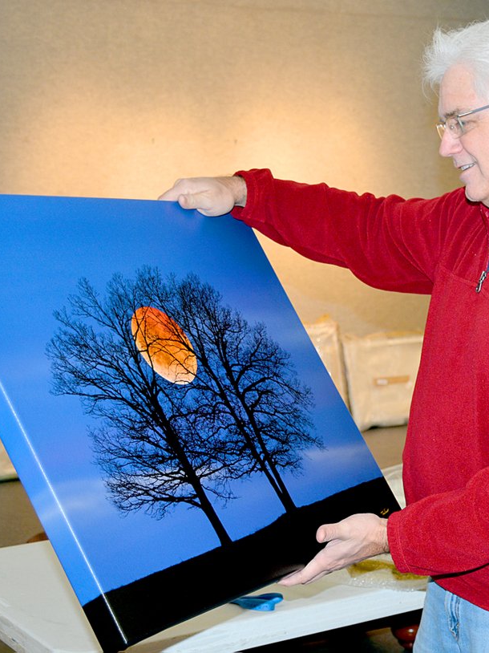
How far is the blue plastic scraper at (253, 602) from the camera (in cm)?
160.6
